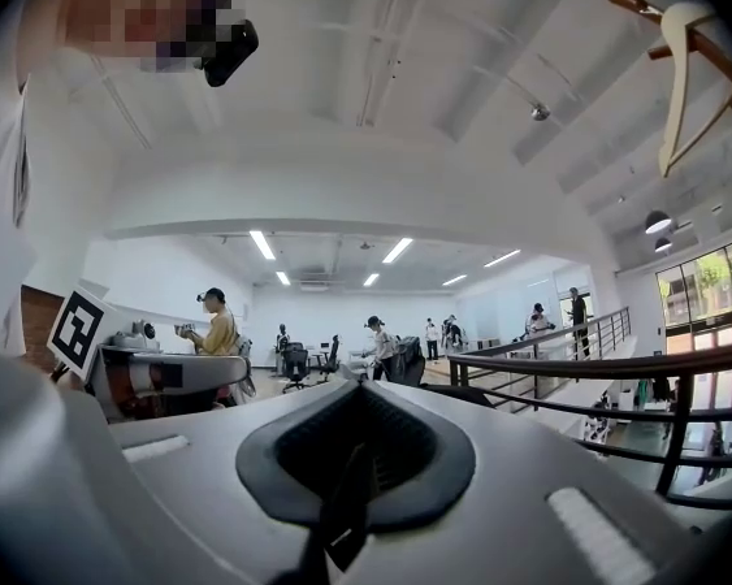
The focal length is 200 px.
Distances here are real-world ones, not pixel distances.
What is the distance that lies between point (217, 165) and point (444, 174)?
93.89 inches

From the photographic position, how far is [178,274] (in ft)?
8.746

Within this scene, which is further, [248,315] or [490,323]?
[490,323]

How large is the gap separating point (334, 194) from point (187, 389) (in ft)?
5.761

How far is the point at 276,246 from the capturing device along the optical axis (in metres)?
4.429

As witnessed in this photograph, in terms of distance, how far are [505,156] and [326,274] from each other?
4794 millimetres

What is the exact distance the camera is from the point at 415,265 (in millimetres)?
5433

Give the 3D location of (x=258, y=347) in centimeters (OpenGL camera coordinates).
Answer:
(-287.9, -150.7, -480.5)

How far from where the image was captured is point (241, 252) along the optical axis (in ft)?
13.594

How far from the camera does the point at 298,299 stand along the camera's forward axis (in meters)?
5.186

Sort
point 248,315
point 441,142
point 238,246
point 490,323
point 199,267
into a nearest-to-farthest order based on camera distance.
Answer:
point 441,142 → point 199,267 → point 238,246 → point 248,315 → point 490,323

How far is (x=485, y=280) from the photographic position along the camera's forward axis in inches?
221.71

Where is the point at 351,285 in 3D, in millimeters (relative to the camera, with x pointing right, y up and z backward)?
(-407, 200, -5579)

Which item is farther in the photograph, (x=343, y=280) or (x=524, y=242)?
(x=343, y=280)

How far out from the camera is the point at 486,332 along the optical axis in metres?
5.638

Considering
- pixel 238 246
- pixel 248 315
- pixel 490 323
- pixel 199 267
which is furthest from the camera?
pixel 490 323

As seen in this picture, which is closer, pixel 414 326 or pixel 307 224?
pixel 307 224

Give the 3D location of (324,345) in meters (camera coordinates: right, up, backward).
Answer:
(-1.078, -1.381, -5.004)

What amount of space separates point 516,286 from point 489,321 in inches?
53.50

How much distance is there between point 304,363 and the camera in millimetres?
3961

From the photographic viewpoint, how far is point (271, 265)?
4970 millimetres

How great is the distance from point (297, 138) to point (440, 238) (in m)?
1.826

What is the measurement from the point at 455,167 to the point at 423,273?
4080 mm
